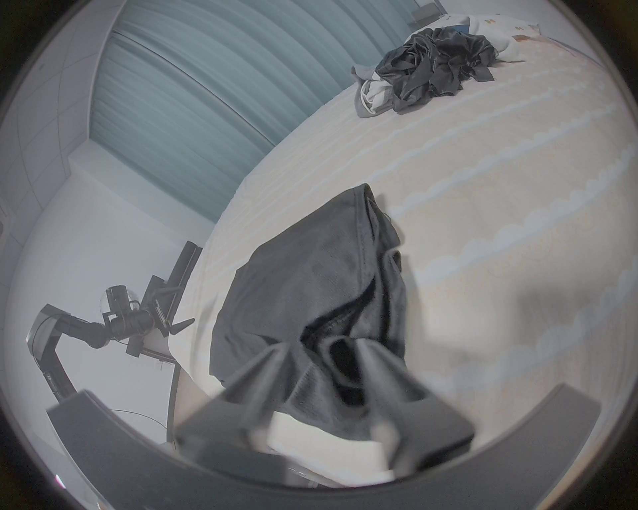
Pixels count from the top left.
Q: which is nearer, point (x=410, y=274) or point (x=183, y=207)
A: point (x=410, y=274)
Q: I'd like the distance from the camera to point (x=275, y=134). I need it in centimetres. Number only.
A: 136.8
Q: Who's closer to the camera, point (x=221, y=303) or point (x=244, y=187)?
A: point (x=221, y=303)
